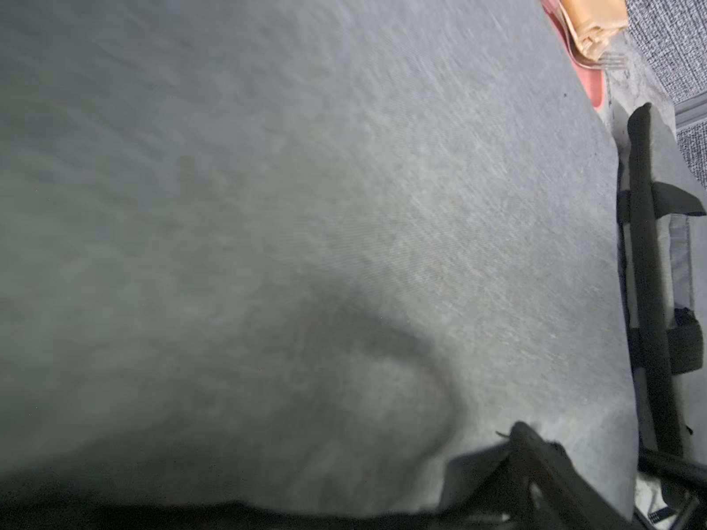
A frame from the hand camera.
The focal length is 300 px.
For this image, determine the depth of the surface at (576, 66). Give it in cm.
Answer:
30.0 cm
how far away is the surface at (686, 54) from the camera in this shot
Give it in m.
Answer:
0.468 m
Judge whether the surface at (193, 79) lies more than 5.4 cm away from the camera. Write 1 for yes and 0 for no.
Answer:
1
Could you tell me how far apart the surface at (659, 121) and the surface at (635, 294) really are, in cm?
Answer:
19.3 cm
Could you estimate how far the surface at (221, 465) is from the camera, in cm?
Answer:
7.6 cm
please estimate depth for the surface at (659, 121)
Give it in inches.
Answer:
12.3 in
